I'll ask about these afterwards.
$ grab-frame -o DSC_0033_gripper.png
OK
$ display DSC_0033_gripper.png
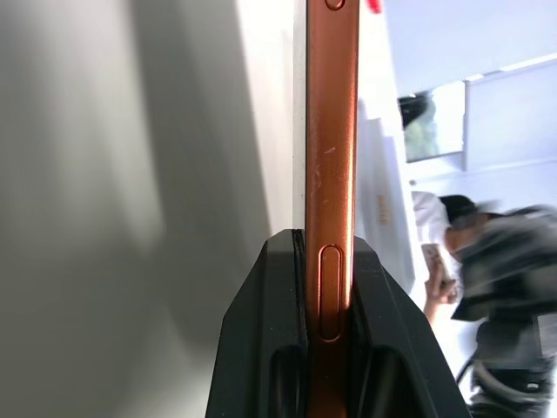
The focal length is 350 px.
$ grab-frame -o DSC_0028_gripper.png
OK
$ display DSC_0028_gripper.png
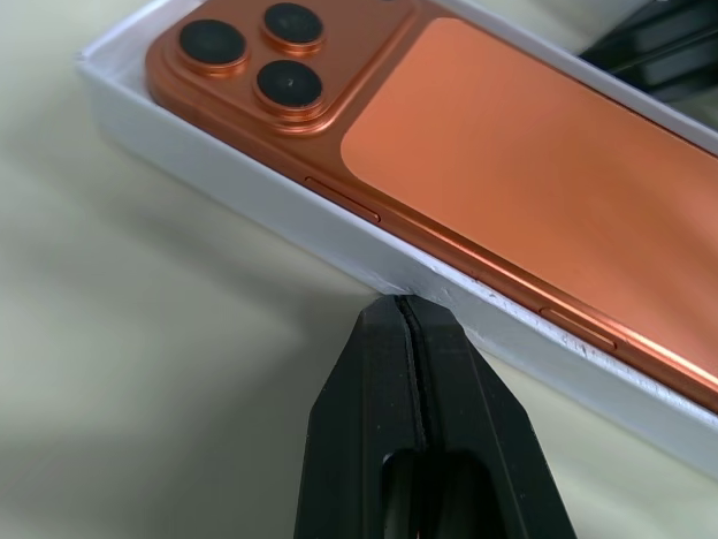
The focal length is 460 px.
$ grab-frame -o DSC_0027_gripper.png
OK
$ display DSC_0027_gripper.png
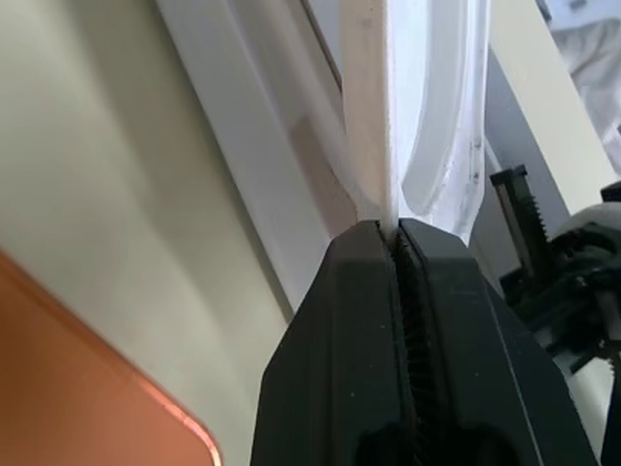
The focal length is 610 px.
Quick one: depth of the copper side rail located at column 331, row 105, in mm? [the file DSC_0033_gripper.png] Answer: approx. 69mm
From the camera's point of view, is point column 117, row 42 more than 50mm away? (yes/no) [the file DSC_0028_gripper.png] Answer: yes
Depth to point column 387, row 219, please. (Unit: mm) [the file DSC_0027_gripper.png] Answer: approx. 93mm
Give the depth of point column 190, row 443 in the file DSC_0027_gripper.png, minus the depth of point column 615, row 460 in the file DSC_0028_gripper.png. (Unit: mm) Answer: 41mm
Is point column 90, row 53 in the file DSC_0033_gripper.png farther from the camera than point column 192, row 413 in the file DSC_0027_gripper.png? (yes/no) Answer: no
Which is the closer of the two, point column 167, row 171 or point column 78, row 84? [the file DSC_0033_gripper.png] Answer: point column 78, row 84
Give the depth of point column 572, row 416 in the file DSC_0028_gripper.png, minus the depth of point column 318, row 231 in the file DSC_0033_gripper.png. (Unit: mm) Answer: 33mm
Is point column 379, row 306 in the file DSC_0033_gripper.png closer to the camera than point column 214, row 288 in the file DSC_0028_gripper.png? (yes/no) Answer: yes
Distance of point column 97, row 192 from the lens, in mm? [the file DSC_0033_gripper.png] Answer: approx. 87mm
